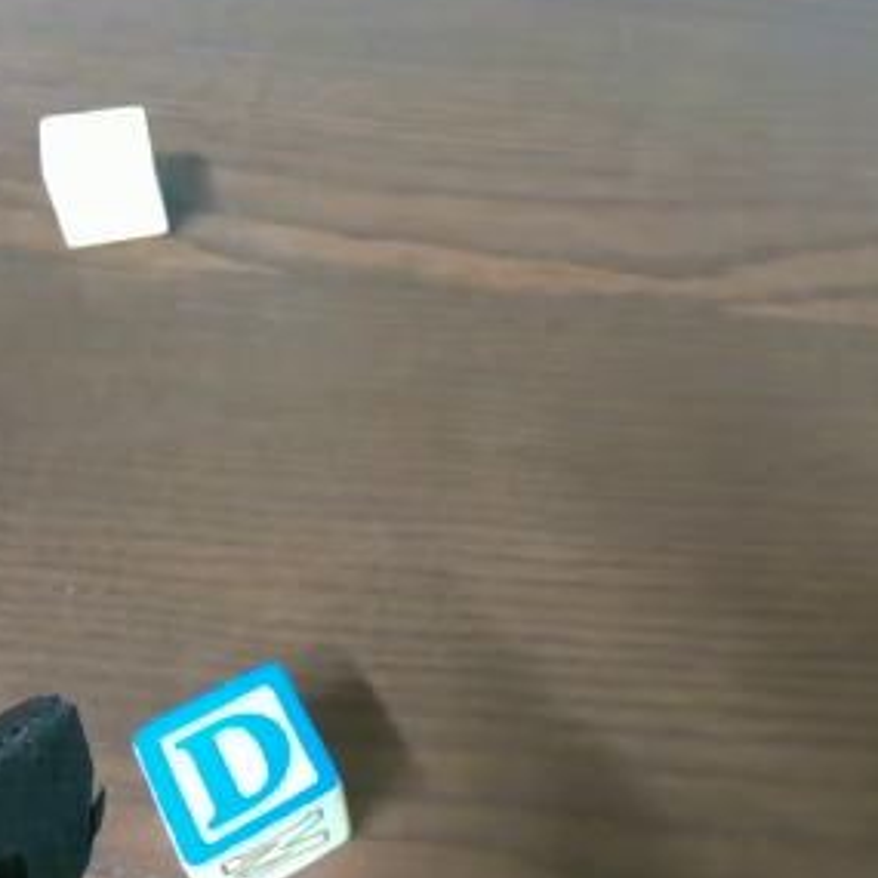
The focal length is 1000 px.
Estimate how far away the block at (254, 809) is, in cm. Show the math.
Physical size ≈ 3.9 cm
Edges: (200, 700), (288, 876)
Apparent size = √((288 - 200)² + (876 - 700)²) = 197 px
Distance = focal length · physical size / apparent size = 1000 · 3.9 / 197 = 19.8 cm
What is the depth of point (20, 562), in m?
0.24
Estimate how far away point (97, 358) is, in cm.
28.3
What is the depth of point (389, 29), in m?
0.41
